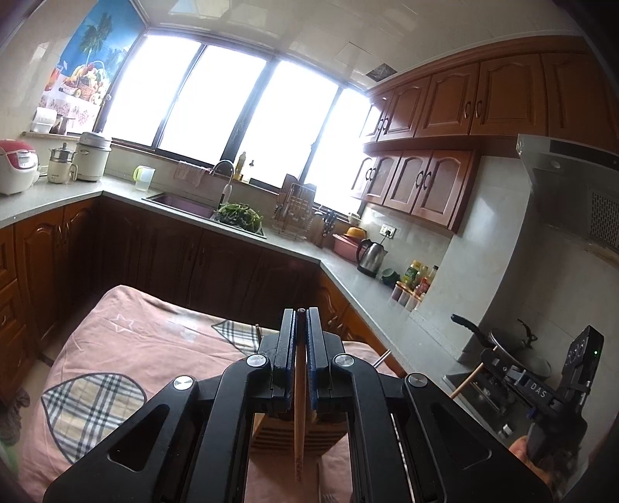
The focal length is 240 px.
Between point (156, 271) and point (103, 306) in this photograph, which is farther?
point (156, 271)

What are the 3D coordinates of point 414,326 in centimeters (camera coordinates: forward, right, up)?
(92.5, 50.9, -31.9)

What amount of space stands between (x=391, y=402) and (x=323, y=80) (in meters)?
2.356

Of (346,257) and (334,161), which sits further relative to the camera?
(334,161)

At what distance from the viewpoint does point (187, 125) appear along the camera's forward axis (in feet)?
5.397

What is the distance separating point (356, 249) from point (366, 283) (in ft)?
1.322

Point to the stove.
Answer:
(482, 394)

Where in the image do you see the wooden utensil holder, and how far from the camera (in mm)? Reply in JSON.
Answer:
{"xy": [270, 437], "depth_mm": 258}

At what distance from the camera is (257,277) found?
1.400 metres

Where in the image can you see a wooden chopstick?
(298,430)

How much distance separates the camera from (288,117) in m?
1.828

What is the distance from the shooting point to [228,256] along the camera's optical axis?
131.9 cm

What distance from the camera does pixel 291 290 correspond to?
1.472m

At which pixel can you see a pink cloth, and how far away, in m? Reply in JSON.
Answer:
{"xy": [128, 348], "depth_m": 0.348}

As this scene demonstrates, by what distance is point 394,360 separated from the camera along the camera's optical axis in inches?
26.87

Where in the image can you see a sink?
(181, 203)

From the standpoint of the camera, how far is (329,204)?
2120mm

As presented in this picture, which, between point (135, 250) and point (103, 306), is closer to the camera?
point (103, 306)

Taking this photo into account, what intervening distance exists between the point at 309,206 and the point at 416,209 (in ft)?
2.657

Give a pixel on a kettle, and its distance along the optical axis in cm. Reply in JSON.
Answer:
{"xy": [372, 254], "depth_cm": 155.0}

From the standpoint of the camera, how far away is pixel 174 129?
5.336ft

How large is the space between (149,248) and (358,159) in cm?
175.9

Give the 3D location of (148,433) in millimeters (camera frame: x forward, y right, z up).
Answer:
(42, -41, -50)
